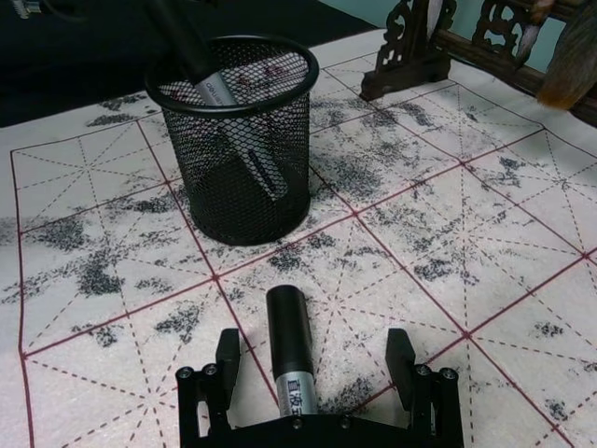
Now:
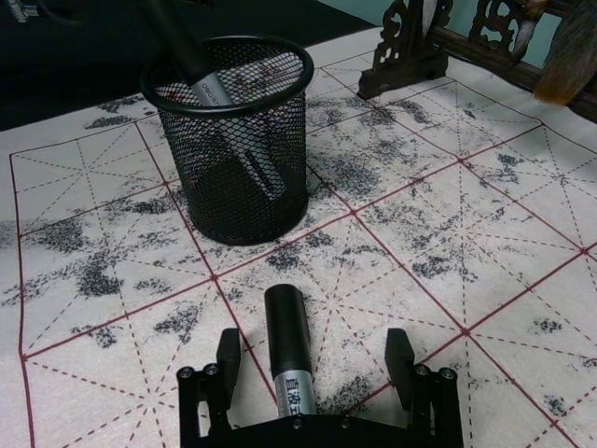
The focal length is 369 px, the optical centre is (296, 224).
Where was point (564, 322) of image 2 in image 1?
[566, 326]
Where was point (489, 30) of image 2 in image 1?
[492, 33]
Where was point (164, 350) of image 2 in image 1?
[165, 350]
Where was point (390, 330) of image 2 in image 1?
[391, 330]
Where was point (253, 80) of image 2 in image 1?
[256, 80]
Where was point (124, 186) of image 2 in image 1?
[125, 184]
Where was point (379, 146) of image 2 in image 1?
[381, 147]
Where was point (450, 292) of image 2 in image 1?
[451, 295]
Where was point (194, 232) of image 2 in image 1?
[196, 232]
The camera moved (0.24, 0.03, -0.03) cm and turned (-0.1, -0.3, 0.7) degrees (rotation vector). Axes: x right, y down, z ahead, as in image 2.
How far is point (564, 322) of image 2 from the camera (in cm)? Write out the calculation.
Match in image 1: (566, 326)
Lens distortion: small
With the camera's turn undone = (566, 326) rotated by (0.1, 0.3, -0.7) degrees = (570, 322)
Disparity in x = 570 - 564 = 6 px, too small to triangulate
Depth ~ 19.3 cm
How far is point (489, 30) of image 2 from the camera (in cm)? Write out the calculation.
Match in image 1: (492, 33)
Lens distortion: small
With the camera's turn undone = (492, 33) rotated by (0.1, 0.3, -0.7) degrees = (492, 29)
Disparity in x = 492 - 489 = 3 px, too small to triangulate
Depth ~ 27.7 cm
